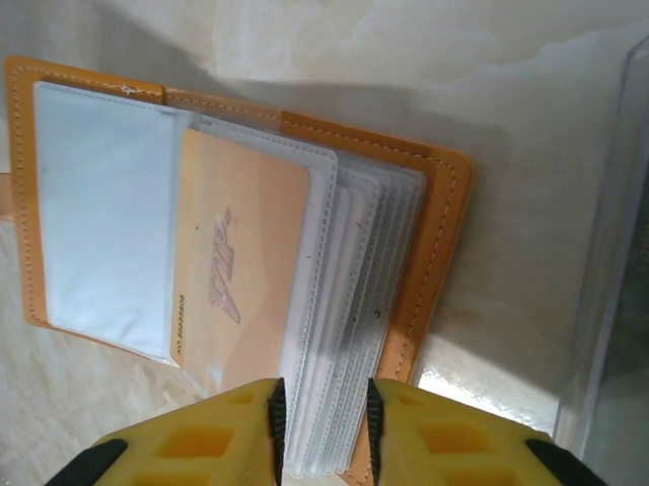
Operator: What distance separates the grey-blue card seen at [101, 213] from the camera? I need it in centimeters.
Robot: The camera is 14.1 cm from the grey-blue card seen at [101, 213].
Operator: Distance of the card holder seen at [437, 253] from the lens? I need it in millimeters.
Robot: 95 mm, roughly.
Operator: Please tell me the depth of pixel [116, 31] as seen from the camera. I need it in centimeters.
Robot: Its depth is about 15.1 cm.
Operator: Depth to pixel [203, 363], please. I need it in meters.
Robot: I'd say 0.135 m.
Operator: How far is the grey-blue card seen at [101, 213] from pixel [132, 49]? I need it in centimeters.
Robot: approx 6.3 cm
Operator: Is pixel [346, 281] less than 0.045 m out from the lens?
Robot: No
